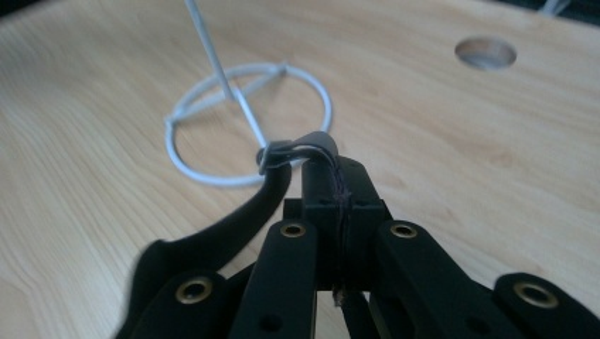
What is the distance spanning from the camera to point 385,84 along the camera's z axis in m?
0.264

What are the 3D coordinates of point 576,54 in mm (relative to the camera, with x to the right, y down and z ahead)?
(234, -97, 258)

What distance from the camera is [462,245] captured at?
0.576 feet

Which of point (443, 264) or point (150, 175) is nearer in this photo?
point (443, 264)

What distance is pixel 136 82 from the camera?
1.012ft

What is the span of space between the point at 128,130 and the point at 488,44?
333 mm

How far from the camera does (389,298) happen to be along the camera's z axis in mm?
71

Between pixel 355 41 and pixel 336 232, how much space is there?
10.67 inches

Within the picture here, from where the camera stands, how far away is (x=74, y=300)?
0.183m

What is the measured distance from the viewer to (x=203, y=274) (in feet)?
0.199

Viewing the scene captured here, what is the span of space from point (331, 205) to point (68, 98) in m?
0.340

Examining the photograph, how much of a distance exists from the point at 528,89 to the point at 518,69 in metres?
0.025

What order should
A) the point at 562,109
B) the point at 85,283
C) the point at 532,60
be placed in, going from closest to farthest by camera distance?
1. the point at 85,283
2. the point at 562,109
3. the point at 532,60

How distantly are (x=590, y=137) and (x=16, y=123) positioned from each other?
1.563 feet

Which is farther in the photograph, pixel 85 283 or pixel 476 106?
pixel 476 106

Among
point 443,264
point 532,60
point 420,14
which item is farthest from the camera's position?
point 420,14

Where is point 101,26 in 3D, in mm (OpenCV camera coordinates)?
(-256, -185, 394)

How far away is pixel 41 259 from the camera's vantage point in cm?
20.2

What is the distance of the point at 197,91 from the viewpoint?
28.7cm

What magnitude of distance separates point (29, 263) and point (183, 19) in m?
0.307

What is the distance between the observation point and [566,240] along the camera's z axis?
170 millimetres

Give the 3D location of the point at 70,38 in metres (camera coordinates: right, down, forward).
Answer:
(-0.288, -0.164, 0.383)
